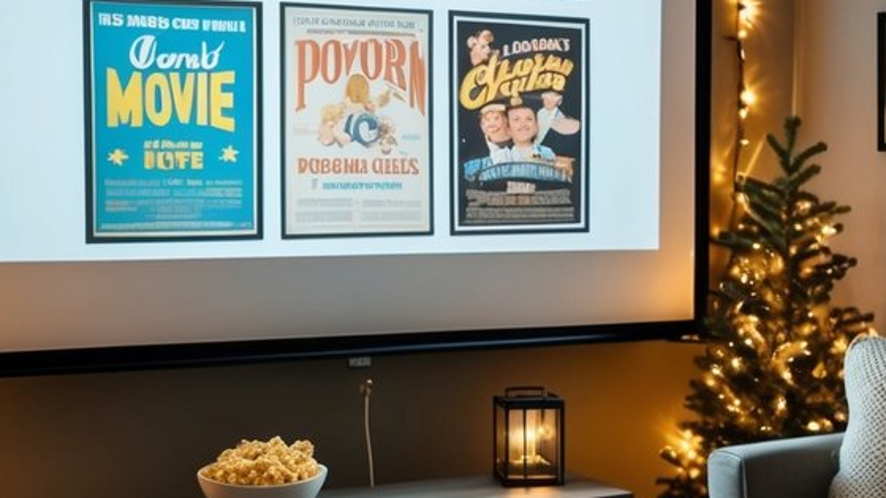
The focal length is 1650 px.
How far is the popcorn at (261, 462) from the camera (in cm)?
380.7
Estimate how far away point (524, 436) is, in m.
4.223
